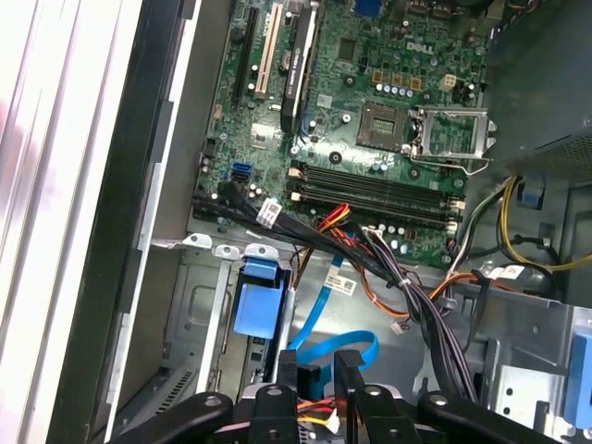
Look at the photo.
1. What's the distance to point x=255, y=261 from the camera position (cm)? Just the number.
20
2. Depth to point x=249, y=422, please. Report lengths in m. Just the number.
0.10
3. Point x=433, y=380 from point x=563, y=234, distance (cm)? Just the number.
20
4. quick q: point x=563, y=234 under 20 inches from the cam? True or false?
True
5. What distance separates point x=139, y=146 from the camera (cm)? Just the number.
18
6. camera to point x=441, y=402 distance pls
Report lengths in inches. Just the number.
4
